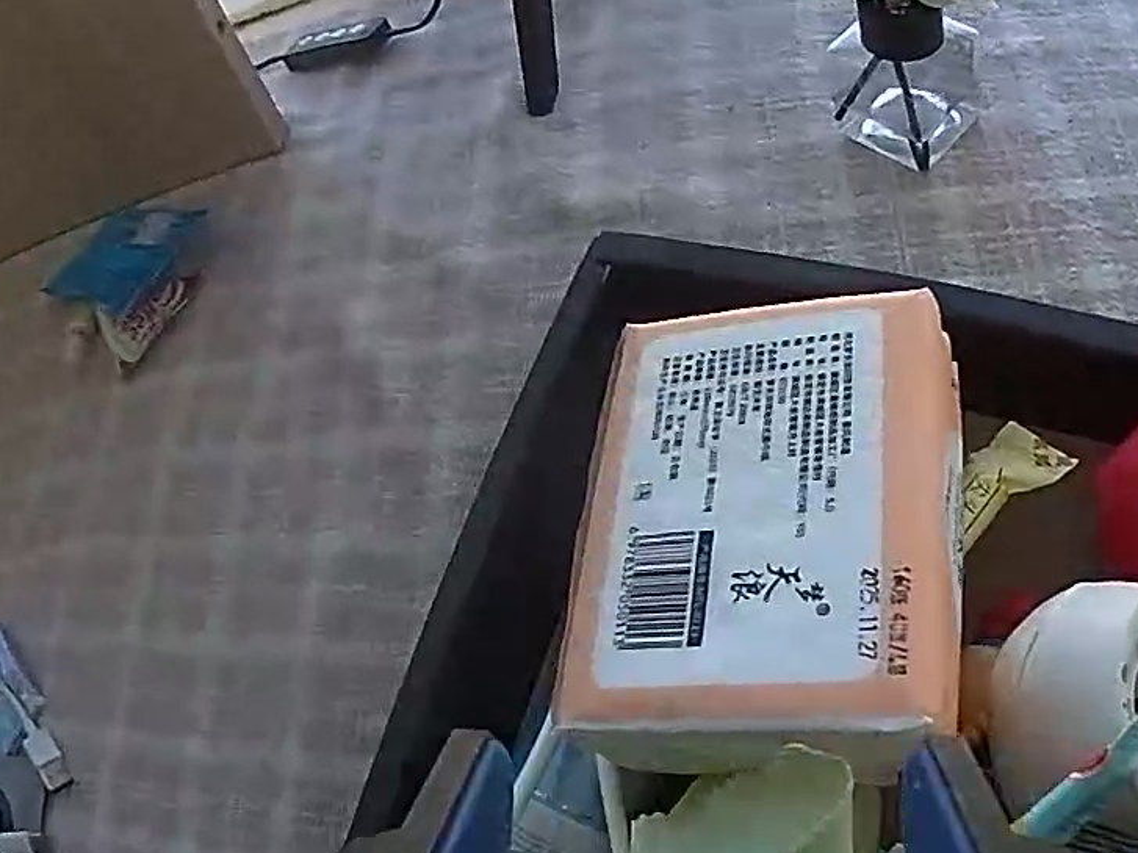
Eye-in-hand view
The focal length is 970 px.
Q1. If a hook dragged the orange tissue pack near column 763, row 511 horizontally until it reached the nearer side edge of the picture, would it move left or right? Format: JSON
A1. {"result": "right"}

Q2. To move the orange tissue pack near column 763, row 511 farther from the middle of the picture, which way would it have to go, right or left? Format: JSON
A2. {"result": "right"}

